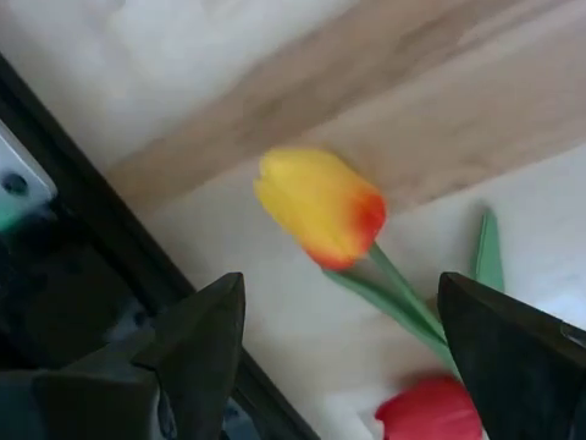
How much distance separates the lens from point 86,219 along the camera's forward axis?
0.153 metres

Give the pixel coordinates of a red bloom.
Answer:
(430, 410)

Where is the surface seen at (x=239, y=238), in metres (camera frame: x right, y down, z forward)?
(-0.023, 0.008, 0.173)

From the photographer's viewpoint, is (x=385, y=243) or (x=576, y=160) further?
(x=385, y=243)

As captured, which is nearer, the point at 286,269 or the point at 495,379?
the point at 495,379

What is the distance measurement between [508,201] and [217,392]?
0.399 ft

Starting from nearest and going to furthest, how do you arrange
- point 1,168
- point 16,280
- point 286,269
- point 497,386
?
1. point 497,386
2. point 16,280
3. point 1,168
4. point 286,269

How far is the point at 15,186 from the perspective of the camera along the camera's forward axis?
142 mm

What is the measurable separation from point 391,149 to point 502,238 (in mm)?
59

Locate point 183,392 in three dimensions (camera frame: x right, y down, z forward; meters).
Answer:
(-0.019, 0.030, 0.068)

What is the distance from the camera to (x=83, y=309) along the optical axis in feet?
0.452

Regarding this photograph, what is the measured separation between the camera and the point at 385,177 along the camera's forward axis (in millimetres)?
147

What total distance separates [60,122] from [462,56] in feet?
0.483

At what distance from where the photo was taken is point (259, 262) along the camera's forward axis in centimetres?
17.9

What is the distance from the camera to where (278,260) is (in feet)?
0.580

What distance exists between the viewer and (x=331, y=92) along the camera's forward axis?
13.3 centimetres

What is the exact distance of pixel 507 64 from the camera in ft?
0.394

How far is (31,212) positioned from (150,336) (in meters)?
0.102
